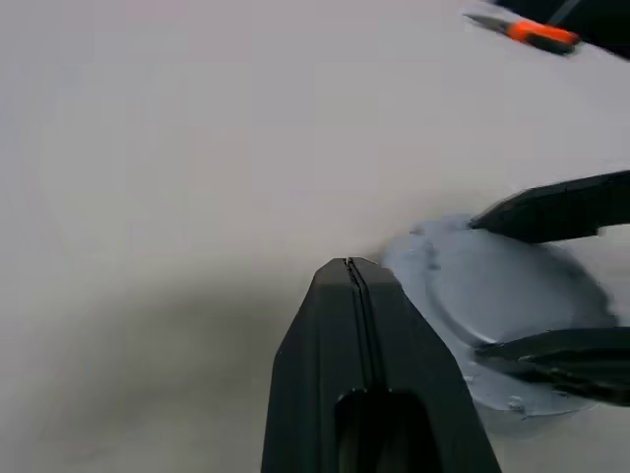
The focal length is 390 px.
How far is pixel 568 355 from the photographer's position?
0.120m

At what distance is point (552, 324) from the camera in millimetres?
146

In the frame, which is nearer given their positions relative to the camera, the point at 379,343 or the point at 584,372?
the point at 379,343

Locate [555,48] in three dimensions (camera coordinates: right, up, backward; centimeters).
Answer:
(30.3, 23.5, -47.7)

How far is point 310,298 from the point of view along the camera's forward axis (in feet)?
0.242

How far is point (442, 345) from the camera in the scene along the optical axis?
0.210ft

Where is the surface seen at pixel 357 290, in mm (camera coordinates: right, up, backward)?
(8, -10, -73)

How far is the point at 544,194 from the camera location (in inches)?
6.59

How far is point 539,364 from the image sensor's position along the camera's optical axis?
12.4cm

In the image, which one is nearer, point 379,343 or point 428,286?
point 379,343

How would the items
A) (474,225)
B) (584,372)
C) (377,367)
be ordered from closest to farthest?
1. (377,367)
2. (584,372)
3. (474,225)

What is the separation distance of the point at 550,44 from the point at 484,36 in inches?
3.17

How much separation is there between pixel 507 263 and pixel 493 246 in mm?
11

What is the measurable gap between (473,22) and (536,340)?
541 mm

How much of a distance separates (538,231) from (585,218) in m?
0.019

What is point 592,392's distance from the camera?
118 millimetres

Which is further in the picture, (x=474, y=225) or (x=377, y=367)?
(x=474, y=225)

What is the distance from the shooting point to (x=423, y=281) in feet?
0.532

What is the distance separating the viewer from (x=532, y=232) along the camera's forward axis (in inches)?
6.99

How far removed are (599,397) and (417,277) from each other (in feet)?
0.237

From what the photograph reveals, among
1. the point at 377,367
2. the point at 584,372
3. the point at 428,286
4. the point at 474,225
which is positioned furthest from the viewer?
the point at 474,225

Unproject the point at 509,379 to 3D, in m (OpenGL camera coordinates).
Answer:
(0.069, -0.052, -0.136)

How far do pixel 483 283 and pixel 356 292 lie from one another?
0.354 ft
